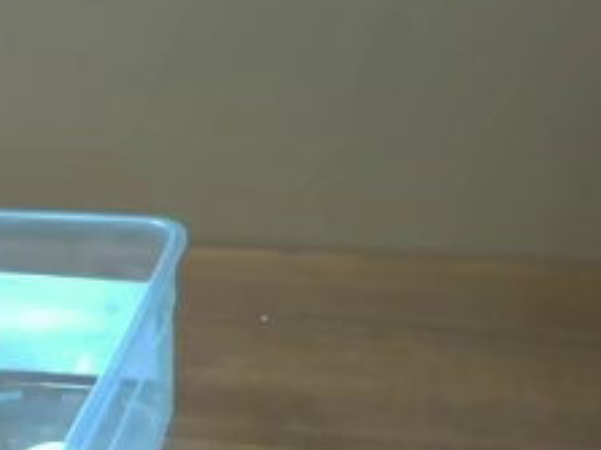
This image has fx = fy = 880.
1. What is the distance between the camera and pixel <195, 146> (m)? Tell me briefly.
In camera coordinates, pixel <195, 146> has a depth of 0.619 meters.
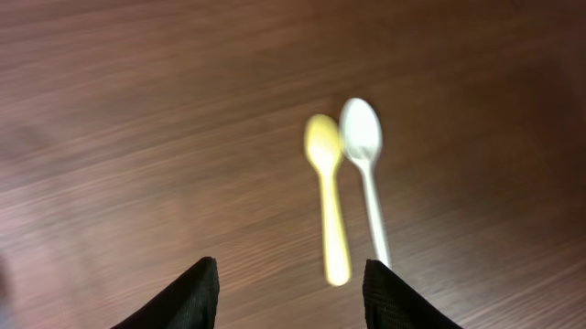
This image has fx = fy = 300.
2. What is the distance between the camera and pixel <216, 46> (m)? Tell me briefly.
In camera coordinates, pixel <216, 46> has a depth of 0.268 meters.
